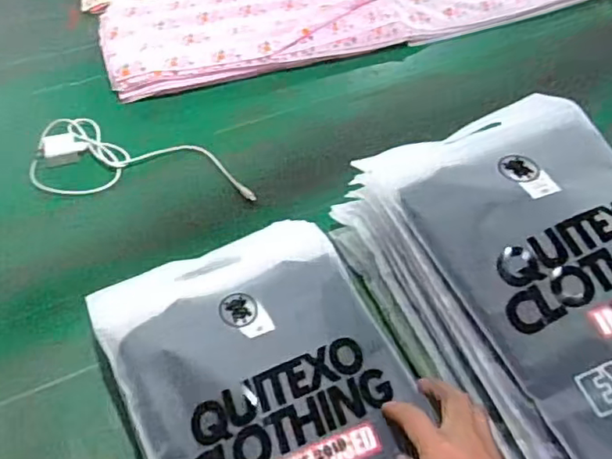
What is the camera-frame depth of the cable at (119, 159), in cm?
77.0
